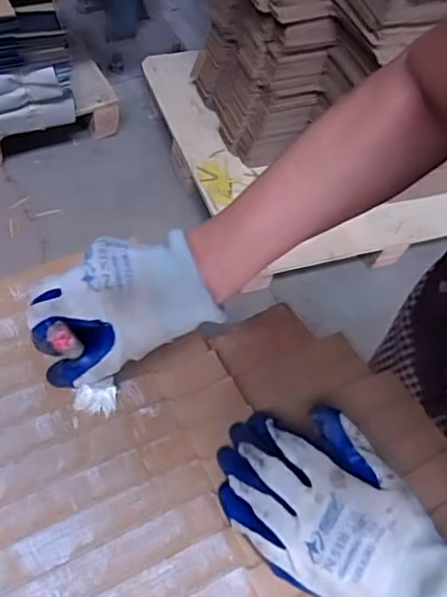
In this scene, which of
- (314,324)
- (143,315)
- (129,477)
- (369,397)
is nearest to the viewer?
(143,315)

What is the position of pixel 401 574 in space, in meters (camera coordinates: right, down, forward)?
(0.104, 0.164, 0.407)

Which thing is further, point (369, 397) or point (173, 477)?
point (369, 397)

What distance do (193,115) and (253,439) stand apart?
1.349 meters

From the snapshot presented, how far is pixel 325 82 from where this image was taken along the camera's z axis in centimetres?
139.6

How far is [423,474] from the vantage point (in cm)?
51.6

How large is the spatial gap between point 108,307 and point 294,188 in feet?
0.491

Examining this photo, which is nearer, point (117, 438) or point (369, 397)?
point (117, 438)

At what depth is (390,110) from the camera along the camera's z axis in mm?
384

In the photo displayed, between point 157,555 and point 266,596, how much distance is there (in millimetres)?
76

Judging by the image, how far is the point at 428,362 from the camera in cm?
61.0

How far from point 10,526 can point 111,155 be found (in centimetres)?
135.6

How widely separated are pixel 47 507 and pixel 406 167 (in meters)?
0.349

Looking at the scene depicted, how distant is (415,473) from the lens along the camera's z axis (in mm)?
516

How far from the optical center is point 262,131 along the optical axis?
147.8 centimetres

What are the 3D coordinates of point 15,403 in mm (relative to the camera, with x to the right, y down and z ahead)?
(-174, 84, 475)

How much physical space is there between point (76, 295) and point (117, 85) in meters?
1.615

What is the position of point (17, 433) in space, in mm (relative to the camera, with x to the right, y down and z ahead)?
(-167, 105, 461)

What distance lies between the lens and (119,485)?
45.1 cm

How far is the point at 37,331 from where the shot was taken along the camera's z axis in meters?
0.370

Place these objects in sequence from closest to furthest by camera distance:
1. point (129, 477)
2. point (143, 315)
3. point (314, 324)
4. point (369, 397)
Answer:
1. point (143, 315)
2. point (129, 477)
3. point (369, 397)
4. point (314, 324)

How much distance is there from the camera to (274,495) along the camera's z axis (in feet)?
1.416

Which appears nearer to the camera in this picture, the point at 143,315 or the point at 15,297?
the point at 143,315
